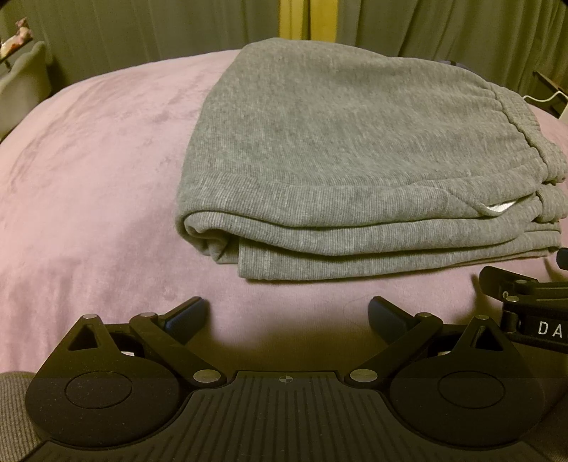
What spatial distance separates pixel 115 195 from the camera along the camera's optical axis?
0.202 m

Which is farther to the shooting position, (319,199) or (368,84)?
(368,84)

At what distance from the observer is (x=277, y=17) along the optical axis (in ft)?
2.689

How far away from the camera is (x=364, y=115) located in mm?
192

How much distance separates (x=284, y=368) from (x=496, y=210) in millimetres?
171

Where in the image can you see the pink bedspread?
(89, 171)

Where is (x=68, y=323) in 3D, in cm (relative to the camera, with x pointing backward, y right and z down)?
(-14.2, -16.0, 6.3)

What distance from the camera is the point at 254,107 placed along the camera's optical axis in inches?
7.49

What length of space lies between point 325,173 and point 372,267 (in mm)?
63

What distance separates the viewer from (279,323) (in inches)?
5.78

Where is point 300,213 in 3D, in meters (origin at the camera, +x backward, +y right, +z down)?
(-0.136, 0.008, -0.012)

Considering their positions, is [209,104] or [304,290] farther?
[209,104]

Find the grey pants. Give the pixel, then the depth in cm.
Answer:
[337,149], 17.3 cm

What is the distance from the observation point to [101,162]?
22.9 cm

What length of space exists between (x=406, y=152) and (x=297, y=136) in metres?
0.080

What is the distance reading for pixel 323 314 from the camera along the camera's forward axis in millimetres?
149

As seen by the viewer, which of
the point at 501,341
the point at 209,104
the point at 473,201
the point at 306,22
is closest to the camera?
the point at 501,341

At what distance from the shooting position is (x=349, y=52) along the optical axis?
0.710 feet

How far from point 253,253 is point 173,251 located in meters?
0.063
